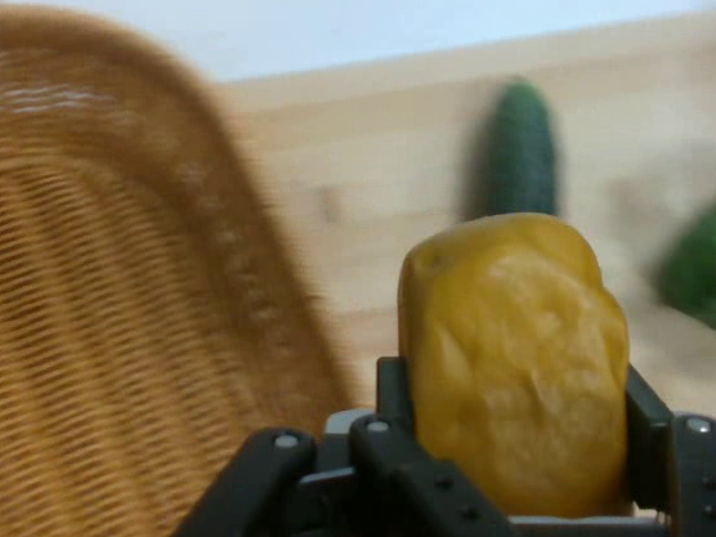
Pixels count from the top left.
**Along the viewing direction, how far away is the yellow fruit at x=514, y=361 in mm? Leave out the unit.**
145

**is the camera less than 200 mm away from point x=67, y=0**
No

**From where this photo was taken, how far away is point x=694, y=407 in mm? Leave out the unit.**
375

